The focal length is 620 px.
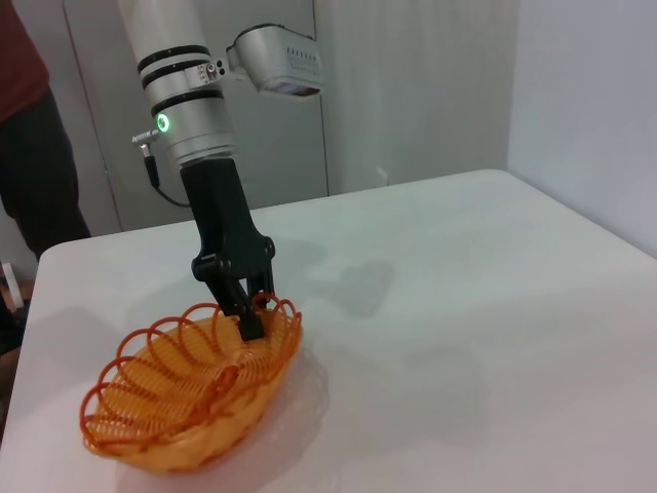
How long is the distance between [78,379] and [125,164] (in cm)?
157.5

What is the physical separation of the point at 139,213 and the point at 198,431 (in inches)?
70.53

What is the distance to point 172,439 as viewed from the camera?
0.376 meters

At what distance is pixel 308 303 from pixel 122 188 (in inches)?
62.27

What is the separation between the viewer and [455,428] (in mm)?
444

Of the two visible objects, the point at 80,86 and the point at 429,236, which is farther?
the point at 80,86

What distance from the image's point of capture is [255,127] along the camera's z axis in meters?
2.001

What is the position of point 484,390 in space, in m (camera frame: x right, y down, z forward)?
(0.114, 0.109, 0.478)

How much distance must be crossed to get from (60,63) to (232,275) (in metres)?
1.585

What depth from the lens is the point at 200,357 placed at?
1.596ft

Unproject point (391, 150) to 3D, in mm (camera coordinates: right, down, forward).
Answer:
(133, -232, 1472)

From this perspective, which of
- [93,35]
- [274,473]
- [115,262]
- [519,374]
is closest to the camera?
[274,473]

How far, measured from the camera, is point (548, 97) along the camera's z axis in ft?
2.466

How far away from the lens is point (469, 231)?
0.715 meters

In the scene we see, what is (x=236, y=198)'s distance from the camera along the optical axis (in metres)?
0.461

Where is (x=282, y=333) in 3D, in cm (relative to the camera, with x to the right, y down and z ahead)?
(-4.0, 6.5, 47.7)

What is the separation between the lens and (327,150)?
2.043 meters

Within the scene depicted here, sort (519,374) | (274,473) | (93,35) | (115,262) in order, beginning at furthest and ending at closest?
(93,35)
(115,262)
(519,374)
(274,473)

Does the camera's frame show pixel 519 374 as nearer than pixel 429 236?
Yes

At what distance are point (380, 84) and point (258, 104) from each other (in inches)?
24.45

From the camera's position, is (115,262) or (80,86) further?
(80,86)

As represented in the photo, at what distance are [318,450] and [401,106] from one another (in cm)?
103.3

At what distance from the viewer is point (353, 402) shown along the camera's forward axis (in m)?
0.471
